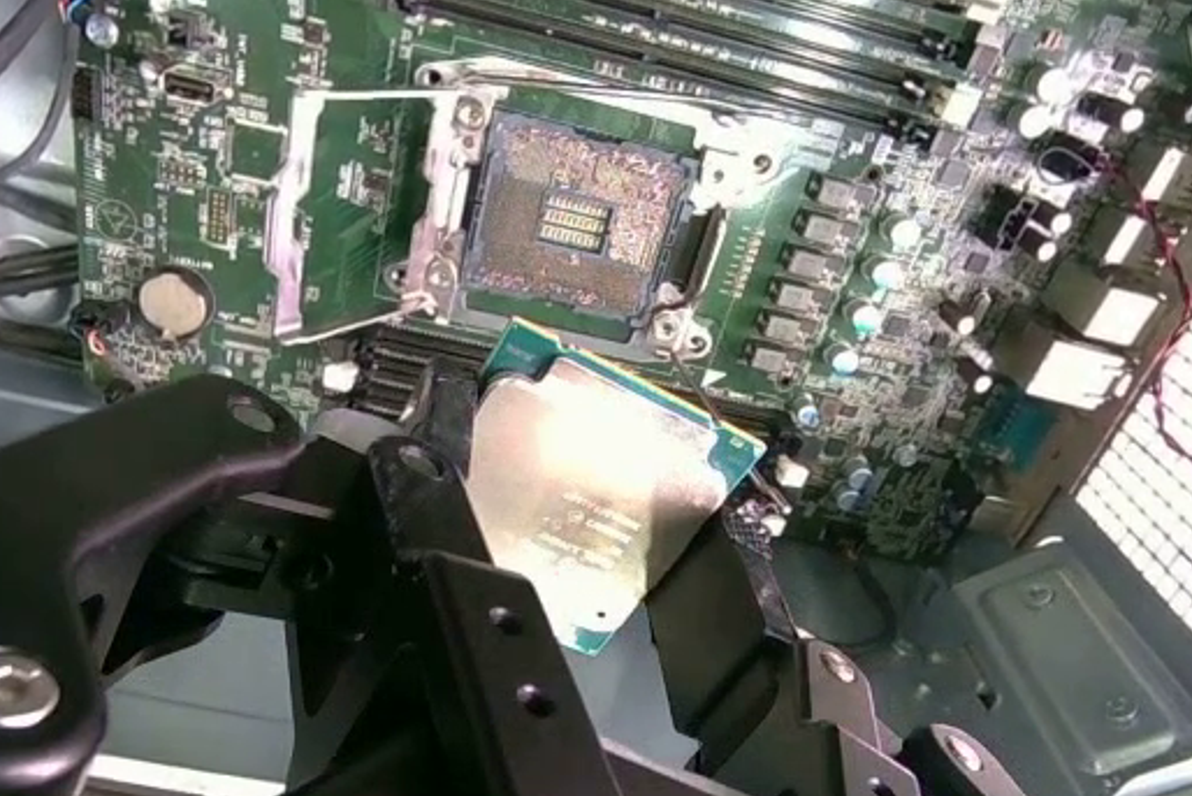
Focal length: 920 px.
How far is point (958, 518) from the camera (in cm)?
31.4
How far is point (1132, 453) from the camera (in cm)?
25.6
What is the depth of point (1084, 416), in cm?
27.5
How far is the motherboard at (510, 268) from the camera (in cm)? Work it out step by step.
True span: about 31.3 cm
Edges: (82, 268), (1156, 268)
Span in pixels = 1156 - 82 = 1074 px
Distance from the camera = focal length * true span / span in pixels = 920 * 31.3 / 1074 = 26.8 cm
